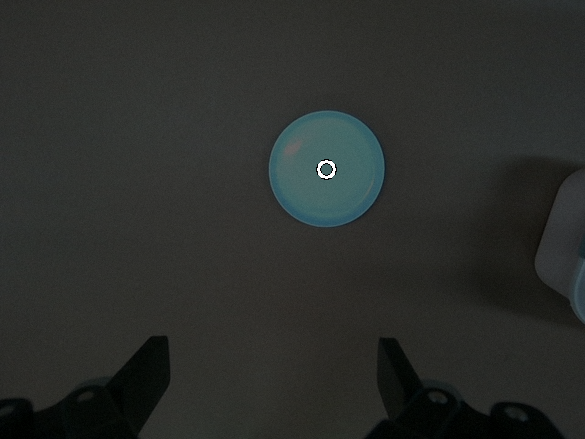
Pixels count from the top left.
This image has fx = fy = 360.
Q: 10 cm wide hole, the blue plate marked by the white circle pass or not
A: No.
